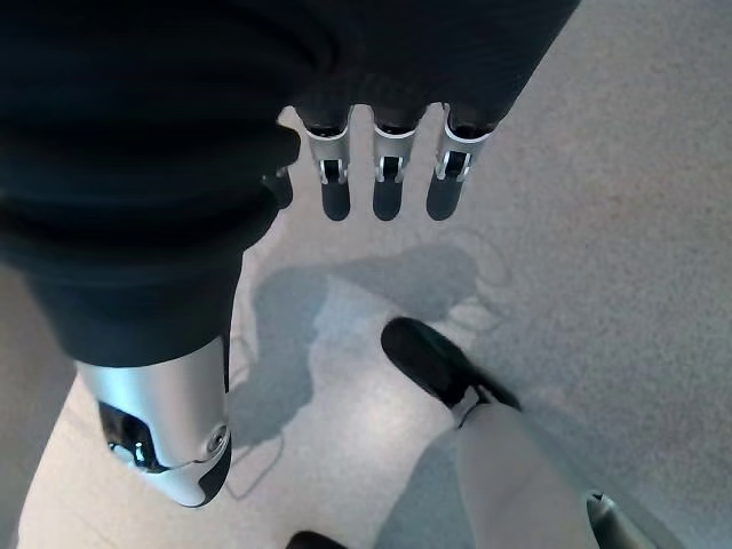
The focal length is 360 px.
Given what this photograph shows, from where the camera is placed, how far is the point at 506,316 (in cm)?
45.2

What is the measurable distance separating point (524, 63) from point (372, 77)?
34mm

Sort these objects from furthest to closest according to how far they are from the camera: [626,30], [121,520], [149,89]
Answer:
[121,520], [626,30], [149,89]

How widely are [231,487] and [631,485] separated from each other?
0.516m

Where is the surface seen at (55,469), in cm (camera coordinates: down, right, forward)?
(29.8, -48.6, 59.8)

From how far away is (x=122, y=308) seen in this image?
0.070m

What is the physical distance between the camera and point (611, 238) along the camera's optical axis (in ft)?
1.393

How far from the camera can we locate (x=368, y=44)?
0.070m

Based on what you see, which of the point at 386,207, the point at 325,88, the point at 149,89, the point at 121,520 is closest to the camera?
the point at 149,89

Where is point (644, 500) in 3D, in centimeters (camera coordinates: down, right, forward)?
(24.1, 34.1, 41.0)

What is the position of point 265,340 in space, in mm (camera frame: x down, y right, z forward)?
(72, -119, 527)

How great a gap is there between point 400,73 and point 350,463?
0.503 m

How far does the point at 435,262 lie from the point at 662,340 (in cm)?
26.9

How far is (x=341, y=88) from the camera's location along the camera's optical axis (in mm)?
86

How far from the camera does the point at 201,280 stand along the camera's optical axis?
0.074 meters

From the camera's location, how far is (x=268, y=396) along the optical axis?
524 mm

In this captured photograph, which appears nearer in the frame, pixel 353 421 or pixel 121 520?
pixel 353 421

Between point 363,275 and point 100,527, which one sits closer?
point 363,275

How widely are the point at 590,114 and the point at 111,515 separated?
2.920 ft

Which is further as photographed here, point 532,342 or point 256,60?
point 532,342

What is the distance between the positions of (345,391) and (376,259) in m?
0.189

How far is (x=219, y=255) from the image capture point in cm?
7.0

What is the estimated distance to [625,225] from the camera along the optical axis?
422mm
